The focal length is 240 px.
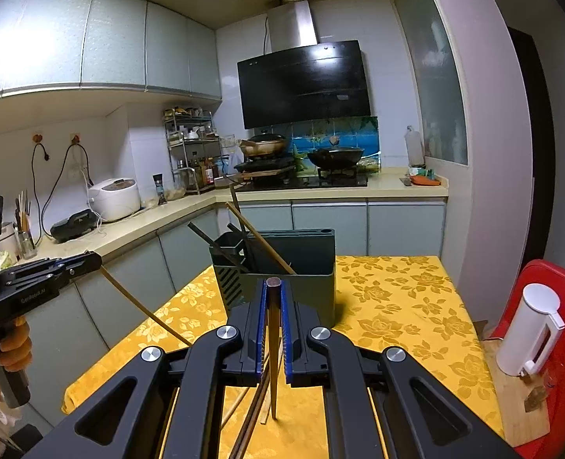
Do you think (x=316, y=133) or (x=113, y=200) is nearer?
(x=113, y=200)

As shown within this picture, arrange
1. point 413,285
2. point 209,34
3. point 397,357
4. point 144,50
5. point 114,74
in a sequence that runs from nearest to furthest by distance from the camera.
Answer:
point 397,357
point 413,285
point 114,74
point 144,50
point 209,34

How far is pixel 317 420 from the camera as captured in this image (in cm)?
22.9

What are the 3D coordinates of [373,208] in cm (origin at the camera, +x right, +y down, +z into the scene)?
(41.3, -9.2, 103.4)

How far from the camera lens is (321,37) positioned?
4.134 ft

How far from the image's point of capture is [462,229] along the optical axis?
0.727m

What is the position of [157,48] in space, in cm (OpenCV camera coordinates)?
(-72.0, -106.8, 97.4)

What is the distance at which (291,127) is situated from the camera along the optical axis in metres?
1.568

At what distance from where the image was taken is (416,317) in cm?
37.8

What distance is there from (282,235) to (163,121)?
140.6 centimetres

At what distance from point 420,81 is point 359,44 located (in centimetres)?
48.7

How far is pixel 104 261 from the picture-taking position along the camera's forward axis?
671 mm

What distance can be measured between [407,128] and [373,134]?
235mm

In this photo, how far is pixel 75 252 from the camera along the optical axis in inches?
24.49

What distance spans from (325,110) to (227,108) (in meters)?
0.784

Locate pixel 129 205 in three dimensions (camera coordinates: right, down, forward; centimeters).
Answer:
(-78.4, -12.4, 106.2)

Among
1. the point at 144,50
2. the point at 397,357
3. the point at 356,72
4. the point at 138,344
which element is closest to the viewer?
the point at 397,357

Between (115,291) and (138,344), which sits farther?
(115,291)

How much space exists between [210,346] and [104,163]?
1.639 m

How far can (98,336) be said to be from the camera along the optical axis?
600 millimetres

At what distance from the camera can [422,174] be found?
48.77 inches

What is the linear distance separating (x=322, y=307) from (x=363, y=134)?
1.363 metres
